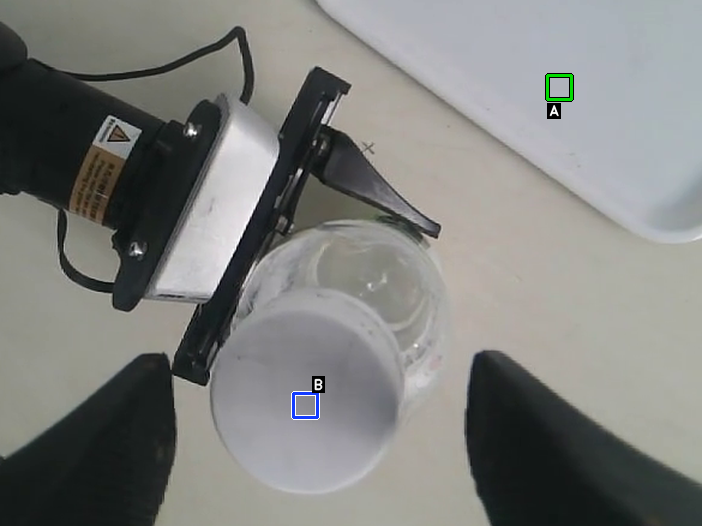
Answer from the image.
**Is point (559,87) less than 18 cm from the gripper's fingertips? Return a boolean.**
false

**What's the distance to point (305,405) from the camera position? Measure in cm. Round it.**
~12 cm

